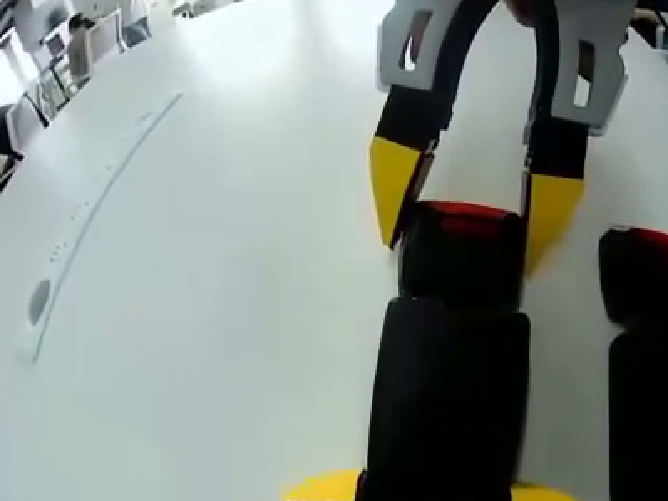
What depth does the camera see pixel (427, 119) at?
13.1 centimetres
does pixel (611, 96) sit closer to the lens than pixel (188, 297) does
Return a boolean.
true
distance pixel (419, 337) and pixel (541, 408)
6.1 centimetres
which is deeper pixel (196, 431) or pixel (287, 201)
pixel (287, 201)
